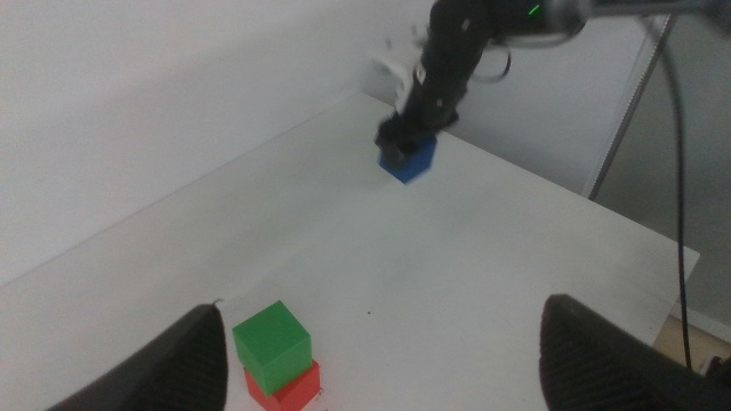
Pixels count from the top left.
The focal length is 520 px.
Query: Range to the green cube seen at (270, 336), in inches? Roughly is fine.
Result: approximately 18 in
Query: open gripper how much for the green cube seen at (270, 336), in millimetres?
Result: approximately 64 mm
